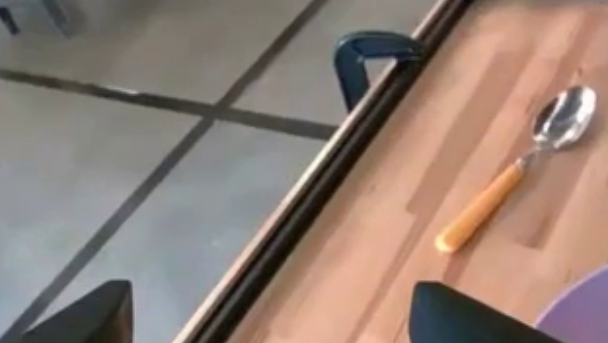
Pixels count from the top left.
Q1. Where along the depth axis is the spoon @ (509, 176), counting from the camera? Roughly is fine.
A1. Estimated at 21 inches.

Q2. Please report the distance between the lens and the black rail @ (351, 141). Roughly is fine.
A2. Close to 24 inches.

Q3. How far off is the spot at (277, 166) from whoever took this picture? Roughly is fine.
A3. 80 inches.

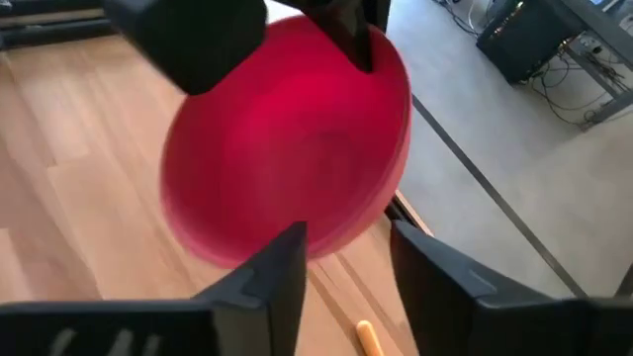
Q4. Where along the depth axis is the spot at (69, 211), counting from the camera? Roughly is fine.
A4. Estimated at 13 inches.

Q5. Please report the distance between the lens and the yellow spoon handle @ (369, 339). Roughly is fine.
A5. Close to 14 inches.

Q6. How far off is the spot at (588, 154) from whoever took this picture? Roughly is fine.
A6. 90 inches.

